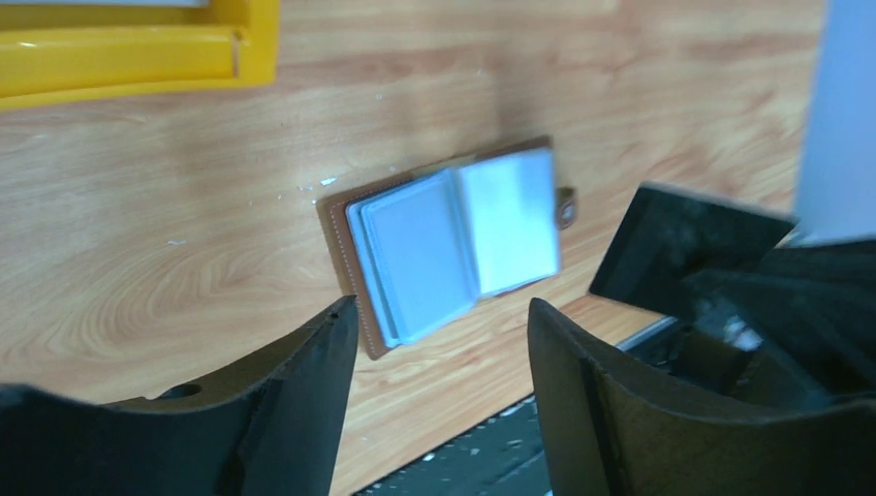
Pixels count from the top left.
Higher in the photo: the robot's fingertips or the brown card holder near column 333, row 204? the brown card holder near column 333, row 204
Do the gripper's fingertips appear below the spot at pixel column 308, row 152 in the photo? yes
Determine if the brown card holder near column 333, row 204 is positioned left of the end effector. yes
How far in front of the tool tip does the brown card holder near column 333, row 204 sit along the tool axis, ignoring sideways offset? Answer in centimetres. 9.5
